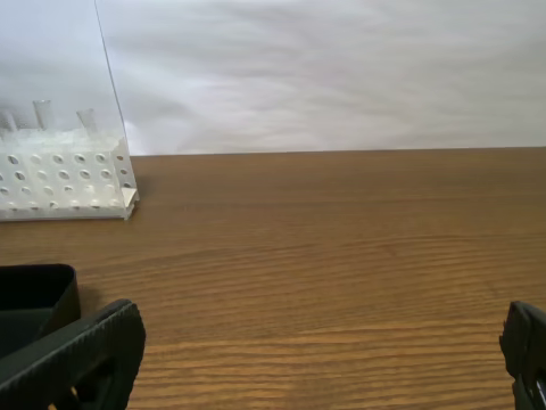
- Would the hand remain short of the black tray seen at (x=18, y=300) following a 6.7 inches forward move along its axis?
- no
- does the gripper need to shift right to line up with the black tray seen at (x=18, y=300)
- no
